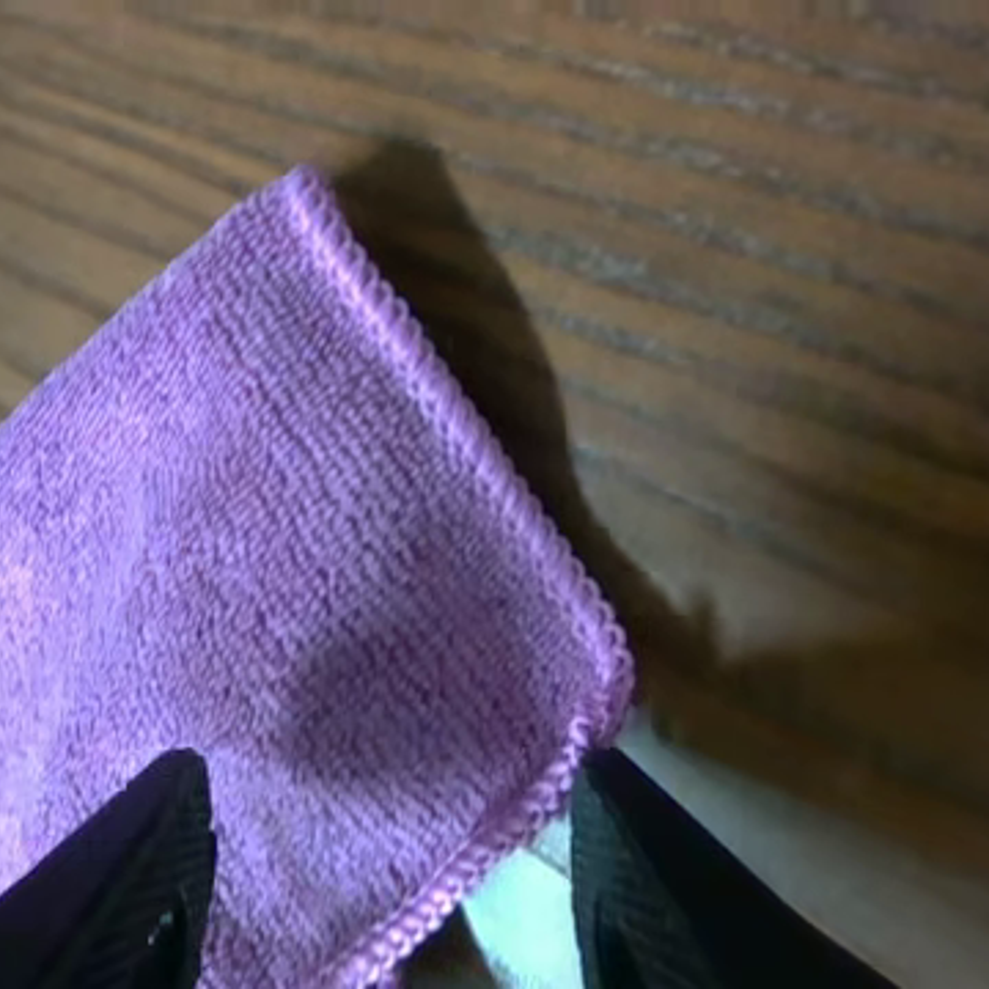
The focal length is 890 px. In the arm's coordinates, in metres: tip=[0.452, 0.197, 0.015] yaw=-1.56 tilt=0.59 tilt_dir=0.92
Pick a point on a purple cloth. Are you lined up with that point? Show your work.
Purple cloth: at (234, 564)
Spot straight below the gripper: (438, 770)
Offset right in the picture ≈ -0.030 m
Offset up in the picture ≈ 0.023 m
Picture right, in the arm's axes = (cos(yaw), sin(yaw)) = (cos(-1.56), sin(-1.56)) = (0.011, -1.000)
Picture up, in the arm's axes = (-sin(yaw), cos(yaw)) = (1.000, 0.011)
Move = offset right × picture right + offset up × picture up = -0.030 × (0.011, -1.000) + 0.023 × (1.000, 0.011) = (0.023, 0.030) m
New position = tip + move = (0.452, 0.197) + (0.023, 0.030) = (0.475, 0.227) m
Distance to move = √(0.023² + 0.030²) = 0.038 m
Lined up (within 0.02 m)? 0.038 ≥ 0.02, so no
